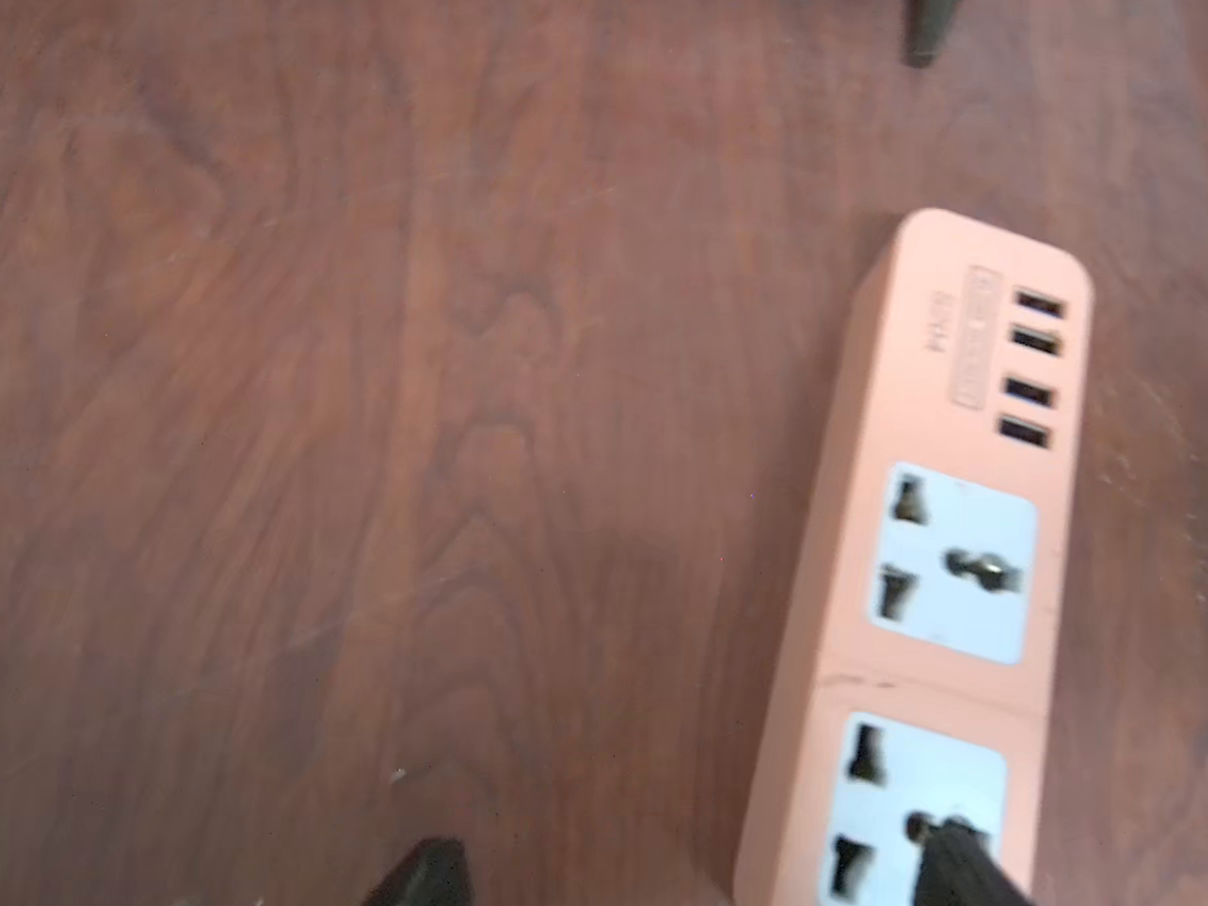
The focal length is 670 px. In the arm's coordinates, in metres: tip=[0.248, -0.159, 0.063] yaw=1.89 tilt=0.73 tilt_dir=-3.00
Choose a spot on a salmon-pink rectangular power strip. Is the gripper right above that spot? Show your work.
Salmon-pink rectangular power strip: at (907, 720)
Where the gripper would land: (660, 775)
Offset right in the picture ≈ 0.044 m
Offset up in the picture ≈ 0.013 m
Picture right, in the arm's axes = (cos(yaw), sin(yaw)) = (cos(1.89), sin(1.89)) = (-0.314, 0.949)
Picture up, in the arm's axes = (-sin(yaw), cos(yaw)) = (-0.949, -0.314)
Move = offset right × picture right + offset up × picture up = 0.044 × (-0.314, 0.949) + 0.013 × (-0.949, -0.314) = (-0.026, 0.038) m
Target = tip + move = (0.248, -0.159) + (-0.026, 0.038) = (0.222, -0.121) m
Distance to move = √((-0.026)² + 0.038²) = 0.046 m
Lined up (within 0.02 m)? 0.046 ≥ 0.02, so no
